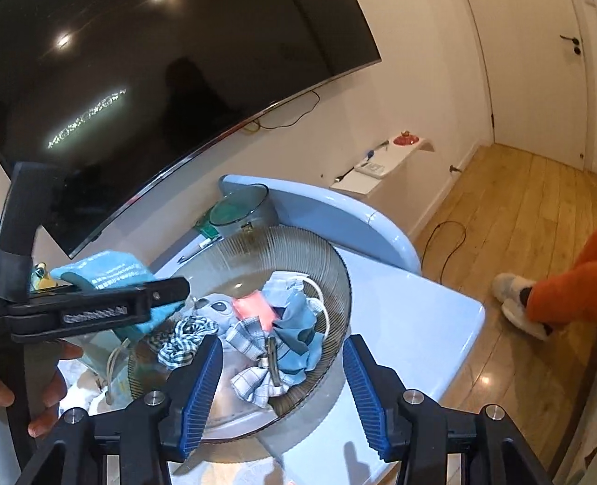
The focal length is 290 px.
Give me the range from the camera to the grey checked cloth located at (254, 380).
233 millimeters.
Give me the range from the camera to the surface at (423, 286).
304 millimeters.
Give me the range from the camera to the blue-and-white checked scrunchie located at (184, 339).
247 millimeters.
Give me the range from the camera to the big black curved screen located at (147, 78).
381 millimeters.
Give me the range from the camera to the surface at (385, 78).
905 millimeters.
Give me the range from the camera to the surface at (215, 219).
446 millimeters.
